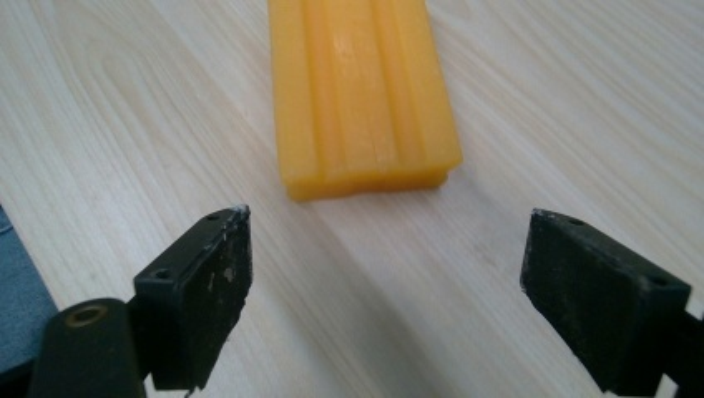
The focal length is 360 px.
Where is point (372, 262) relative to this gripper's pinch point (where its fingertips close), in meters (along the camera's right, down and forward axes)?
(0.001, 0.022, 0.048)

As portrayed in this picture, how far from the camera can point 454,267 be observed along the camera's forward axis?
0.530 ft

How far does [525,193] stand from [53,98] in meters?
0.23

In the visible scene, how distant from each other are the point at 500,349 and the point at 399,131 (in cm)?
10.1

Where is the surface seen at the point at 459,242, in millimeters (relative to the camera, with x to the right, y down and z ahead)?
(49, 20, 165)

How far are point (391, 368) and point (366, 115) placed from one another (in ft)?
0.34

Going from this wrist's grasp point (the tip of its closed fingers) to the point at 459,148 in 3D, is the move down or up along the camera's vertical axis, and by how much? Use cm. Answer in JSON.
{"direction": "up", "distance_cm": 2.7}

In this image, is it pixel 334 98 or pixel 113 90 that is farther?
pixel 113 90

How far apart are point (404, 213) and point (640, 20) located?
0.601 ft

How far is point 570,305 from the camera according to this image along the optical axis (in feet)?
0.25

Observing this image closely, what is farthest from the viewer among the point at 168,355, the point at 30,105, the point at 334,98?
the point at 30,105

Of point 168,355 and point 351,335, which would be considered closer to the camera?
point 168,355

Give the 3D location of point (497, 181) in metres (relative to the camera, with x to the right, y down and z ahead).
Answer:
(0.071, -0.008, 0.175)

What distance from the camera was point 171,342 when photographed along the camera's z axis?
0.06 m

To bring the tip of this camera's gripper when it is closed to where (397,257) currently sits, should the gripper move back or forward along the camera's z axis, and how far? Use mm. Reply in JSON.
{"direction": "forward", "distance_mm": 49}

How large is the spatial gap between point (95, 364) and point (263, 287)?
106 millimetres

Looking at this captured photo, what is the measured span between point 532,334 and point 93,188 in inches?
8.10

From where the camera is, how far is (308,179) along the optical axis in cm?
14.1

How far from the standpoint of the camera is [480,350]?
5.99 inches

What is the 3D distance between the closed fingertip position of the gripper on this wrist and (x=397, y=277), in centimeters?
5.6

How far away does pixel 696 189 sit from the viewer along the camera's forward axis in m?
0.18

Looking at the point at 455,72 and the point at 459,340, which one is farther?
the point at 455,72

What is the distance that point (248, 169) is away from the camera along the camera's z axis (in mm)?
170

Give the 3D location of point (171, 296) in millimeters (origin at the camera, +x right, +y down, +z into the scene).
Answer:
(-31, 17, 62)

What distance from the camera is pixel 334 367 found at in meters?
0.15

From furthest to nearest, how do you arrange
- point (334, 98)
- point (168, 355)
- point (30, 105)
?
point (30, 105) → point (334, 98) → point (168, 355)

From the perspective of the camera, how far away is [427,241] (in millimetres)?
164
